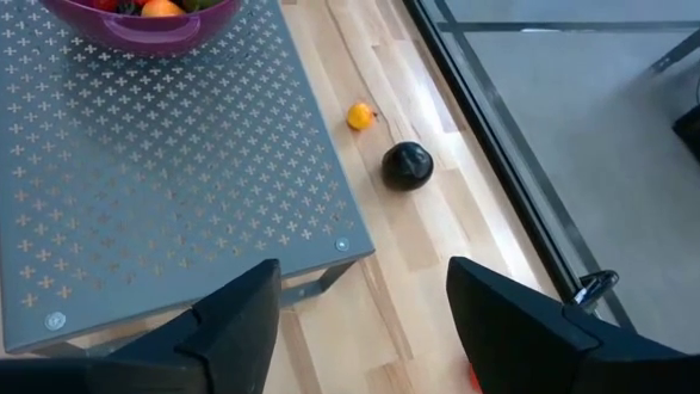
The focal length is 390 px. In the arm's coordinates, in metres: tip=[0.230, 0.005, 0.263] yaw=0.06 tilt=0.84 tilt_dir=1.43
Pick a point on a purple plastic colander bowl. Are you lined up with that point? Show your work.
Purple plastic colander bowl: pixel (146, 36)
Going straight down, the gripper lands at: (282, 365)
Error right in the picture ~ -0.109 m
Error up in the picture ~ 0.159 m
Picture right, in the arm's axes = (cos(yaw), sin(yaw)) = (cos(0.06), sin(0.06)) = (0.998, 0.060)
Picture up, in the arm's axes = (-sin(yaw), cos(yaw)) = (-0.060, 0.998)
Move = error right * picture right + error up * picture up = -0.109 * (0.998, 0.060) + 0.159 * (-0.060, 0.998) = (-0.118, 0.152) m
New position = tip + move = (0.230, 0.005) + (-0.118, 0.152) = (0.112, 0.157) m
Length of the move = sqrt((-0.118)**2 + 0.152**2) = 0.192 m
Lined up (within 0.02 m)? 0.192 >= 0.02, so no
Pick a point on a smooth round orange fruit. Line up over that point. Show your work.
Smooth round orange fruit: pixel (360, 115)
Going straight down, the gripper lands at: (282, 365)
Error right in the picture ~ 0.075 m
Error up in the picture ~ 0.284 m
Picture right, in the arm's axes = (cos(yaw), sin(yaw)) = (cos(0.06), sin(0.06)) = (0.998, 0.060)
Picture up, in the arm's axes = (-sin(yaw), cos(yaw)) = (-0.060, 0.998)
Move = error right * picture right + error up * picture up = 0.075 * (0.998, 0.060) + 0.284 * (-0.060, 0.998) = (0.058, 0.288) m
New position = tip + move = (0.230, 0.005) + (0.058, 0.288) = (0.288, 0.293) m
Length of the move = sqrt(0.058**2 + 0.288**2) = 0.294 m
Lined up before moving (within 0.02 m)? 0.294 >= 0.02, so no
